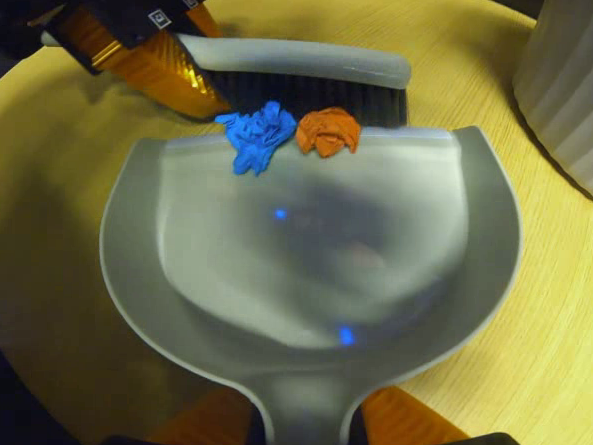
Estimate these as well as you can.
**Please state how far the blue paper wad near (256, 136) has to travel left/right, up/down and forward/back, in directions relative to the camera, to get to the grey dustpan near (312, 266).**
0.032m right, 0.083m down, 0.015m back

**Would the orange wad near (328, 131) be narrow enough to fit between fingers spread 0.02m apart?**
nope

**If the orange wad near (328, 131) had to go to where the grey dustpan near (312, 266) is, what would the move be in the camera's left/right, up/down and forward/back directions?**
0.009m left, 0.084m down, 0.009m back

**From the broom near (303, 66), in which camera directions and by how much does the blue paper wad near (256, 136) lie? Left/right, up/down, forward/back please.**
0.027m left, 0.035m down, 0.030m forward

